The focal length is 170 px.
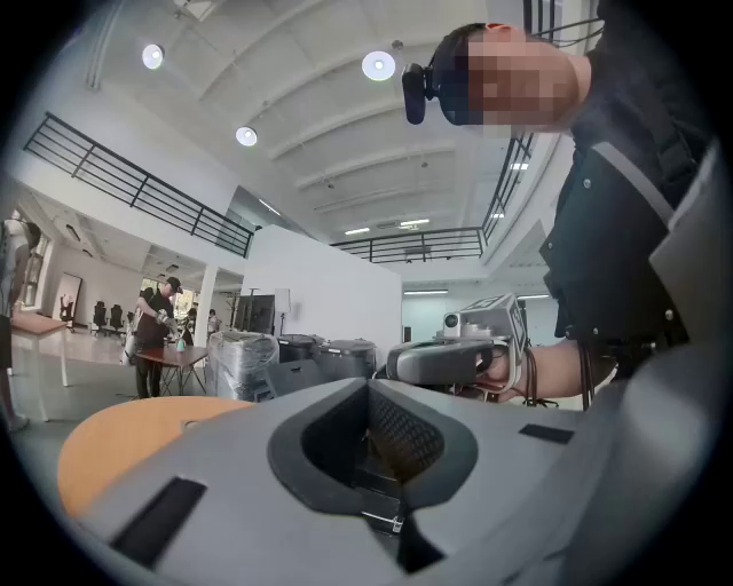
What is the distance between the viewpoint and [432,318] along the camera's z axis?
4.855 meters

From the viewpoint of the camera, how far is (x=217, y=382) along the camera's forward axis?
48.50 inches

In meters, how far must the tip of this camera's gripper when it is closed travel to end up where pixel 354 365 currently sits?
1.850

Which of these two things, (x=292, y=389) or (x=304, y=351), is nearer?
(x=292, y=389)

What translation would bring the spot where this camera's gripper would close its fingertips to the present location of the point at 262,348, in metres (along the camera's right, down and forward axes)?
(-1.018, 0.533, 1.375)

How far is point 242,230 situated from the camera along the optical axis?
4.515 metres

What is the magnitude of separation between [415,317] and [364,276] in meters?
2.791

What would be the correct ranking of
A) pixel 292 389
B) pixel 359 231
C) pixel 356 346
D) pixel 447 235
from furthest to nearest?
pixel 359 231 > pixel 447 235 > pixel 356 346 > pixel 292 389

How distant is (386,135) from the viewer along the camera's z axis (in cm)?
386.0

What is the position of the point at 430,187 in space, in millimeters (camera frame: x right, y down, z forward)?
(2202, -3535, 5307)

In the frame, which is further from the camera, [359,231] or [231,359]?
[359,231]

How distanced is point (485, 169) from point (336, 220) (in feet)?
20.208

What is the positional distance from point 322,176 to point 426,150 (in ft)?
11.526

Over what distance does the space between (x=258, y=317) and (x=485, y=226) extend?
5.662m

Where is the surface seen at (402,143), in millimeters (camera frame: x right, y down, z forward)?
(1024, -4146, 4023)

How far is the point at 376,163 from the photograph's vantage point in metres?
4.659

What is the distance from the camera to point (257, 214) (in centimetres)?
625.8

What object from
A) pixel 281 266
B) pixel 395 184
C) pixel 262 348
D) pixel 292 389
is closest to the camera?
pixel 292 389

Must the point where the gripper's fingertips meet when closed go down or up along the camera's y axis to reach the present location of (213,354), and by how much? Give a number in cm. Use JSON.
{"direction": "down", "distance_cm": 60.3}

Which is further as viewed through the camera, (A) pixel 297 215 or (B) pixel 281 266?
(A) pixel 297 215

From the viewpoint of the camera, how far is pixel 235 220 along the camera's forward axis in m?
5.677

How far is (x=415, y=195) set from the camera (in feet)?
18.886

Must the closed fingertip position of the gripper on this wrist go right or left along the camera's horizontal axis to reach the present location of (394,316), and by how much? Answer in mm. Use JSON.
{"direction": "right", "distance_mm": 426}

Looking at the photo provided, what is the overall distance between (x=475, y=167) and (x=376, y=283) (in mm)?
4768

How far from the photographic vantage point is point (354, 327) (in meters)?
2.777

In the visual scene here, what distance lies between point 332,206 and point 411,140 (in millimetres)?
3937

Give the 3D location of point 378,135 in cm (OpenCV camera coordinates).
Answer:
(33.1, -428.6, 388.8)
